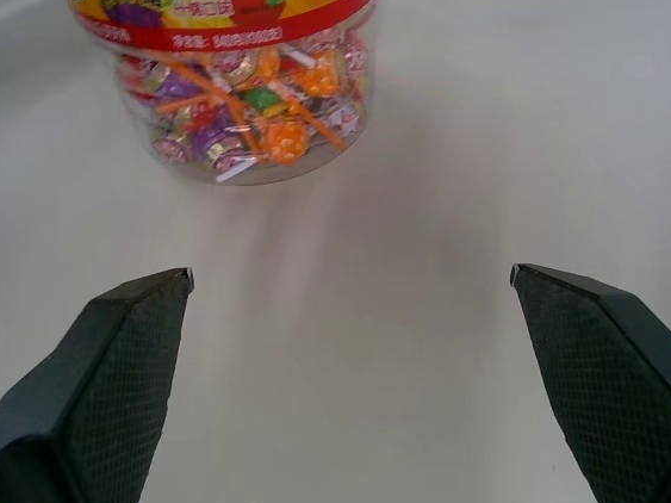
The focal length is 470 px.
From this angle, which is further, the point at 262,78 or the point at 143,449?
the point at 262,78

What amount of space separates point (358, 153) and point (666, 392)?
0.741ft

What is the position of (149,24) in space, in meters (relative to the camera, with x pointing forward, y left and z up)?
(0.176, 0.071, 0.087)

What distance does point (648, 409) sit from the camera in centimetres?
6.3

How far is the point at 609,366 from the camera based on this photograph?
0.070 metres

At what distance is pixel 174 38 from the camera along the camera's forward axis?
18.0cm

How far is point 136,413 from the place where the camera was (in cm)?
7.1

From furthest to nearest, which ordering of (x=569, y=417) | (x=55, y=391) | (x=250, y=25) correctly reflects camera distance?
1. (x=250, y=25)
2. (x=569, y=417)
3. (x=55, y=391)

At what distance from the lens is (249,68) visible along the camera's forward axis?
0.661ft

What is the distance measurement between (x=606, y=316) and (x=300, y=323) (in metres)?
0.147

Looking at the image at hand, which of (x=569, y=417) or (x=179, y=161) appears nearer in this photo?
(x=569, y=417)

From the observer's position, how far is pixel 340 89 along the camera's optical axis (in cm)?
23.3

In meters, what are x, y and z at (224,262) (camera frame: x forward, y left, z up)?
(0.229, 0.054, -0.005)

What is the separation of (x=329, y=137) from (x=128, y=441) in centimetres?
20.5

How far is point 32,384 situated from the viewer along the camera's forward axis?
2.35 inches

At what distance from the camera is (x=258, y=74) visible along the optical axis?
0.673ft

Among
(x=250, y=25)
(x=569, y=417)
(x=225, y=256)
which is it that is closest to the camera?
(x=569, y=417)

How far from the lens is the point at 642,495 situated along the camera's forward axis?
0.064 meters

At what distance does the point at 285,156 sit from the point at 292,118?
0.073 feet

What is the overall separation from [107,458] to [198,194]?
207mm

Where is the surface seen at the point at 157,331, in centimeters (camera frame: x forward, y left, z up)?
(8.3, 3.1, -1.4)

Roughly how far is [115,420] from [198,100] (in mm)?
178

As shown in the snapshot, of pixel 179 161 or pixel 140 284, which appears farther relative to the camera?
pixel 179 161
